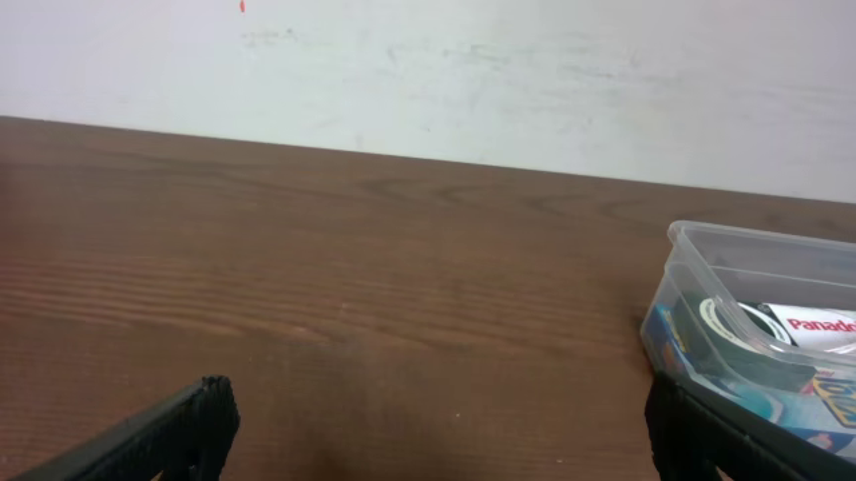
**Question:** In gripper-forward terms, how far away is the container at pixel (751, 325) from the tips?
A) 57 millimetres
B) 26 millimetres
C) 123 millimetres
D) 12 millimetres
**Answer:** C

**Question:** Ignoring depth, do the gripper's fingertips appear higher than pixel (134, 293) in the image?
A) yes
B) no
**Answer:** B

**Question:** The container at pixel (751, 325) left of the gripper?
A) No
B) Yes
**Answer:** A

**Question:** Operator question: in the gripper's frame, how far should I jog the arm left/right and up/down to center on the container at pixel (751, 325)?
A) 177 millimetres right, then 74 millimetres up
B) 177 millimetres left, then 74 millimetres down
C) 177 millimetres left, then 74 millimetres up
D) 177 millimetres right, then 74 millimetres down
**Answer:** D

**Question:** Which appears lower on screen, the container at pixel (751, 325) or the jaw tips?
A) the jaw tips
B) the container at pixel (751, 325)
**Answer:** A

